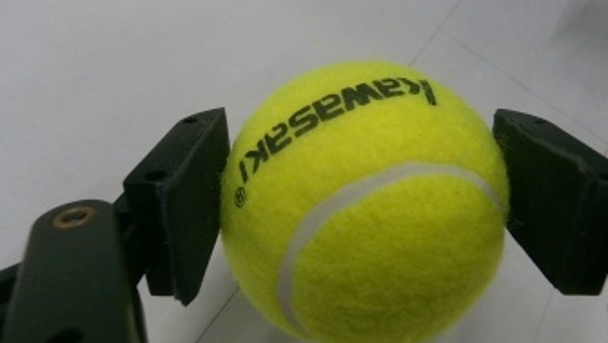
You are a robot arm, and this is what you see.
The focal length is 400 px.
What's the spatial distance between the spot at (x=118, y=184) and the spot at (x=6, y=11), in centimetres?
8.3 cm
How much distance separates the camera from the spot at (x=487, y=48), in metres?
0.178 m
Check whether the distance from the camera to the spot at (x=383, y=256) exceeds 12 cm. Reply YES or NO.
NO
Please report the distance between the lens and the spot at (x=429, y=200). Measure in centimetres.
5.9 cm
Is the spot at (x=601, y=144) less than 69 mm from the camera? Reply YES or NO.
NO
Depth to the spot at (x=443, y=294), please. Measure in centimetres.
6.5 cm
